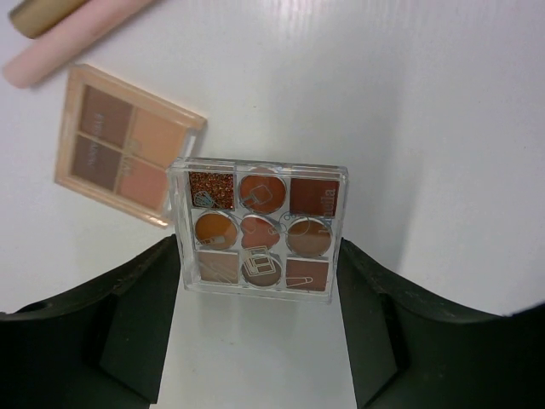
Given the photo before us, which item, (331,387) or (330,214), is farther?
(331,387)

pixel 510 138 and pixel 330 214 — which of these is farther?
pixel 510 138

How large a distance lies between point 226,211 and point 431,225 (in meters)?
0.115

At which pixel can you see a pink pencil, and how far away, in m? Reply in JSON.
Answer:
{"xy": [80, 38], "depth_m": 0.153}

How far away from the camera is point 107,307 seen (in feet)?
0.266

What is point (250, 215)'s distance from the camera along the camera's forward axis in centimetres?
13.9

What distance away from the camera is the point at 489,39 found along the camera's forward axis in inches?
5.61

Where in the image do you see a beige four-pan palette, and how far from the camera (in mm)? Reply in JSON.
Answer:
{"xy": [118, 146], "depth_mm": 175}

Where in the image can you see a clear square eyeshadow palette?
(261, 224)

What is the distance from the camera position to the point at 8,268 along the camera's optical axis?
22.9cm

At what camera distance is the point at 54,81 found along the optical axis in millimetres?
169

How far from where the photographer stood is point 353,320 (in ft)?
0.383

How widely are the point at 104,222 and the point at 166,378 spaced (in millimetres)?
141

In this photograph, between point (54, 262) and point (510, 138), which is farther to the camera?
point (54, 262)

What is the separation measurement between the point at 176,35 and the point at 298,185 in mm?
93

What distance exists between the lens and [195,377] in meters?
0.259

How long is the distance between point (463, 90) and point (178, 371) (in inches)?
10.45

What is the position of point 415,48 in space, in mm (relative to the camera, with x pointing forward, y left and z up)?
(147, -62, 69)

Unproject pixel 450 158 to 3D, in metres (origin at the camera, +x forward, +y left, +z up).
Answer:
(0.166, -0.087, 0.023)

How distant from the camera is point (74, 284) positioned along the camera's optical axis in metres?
0.229
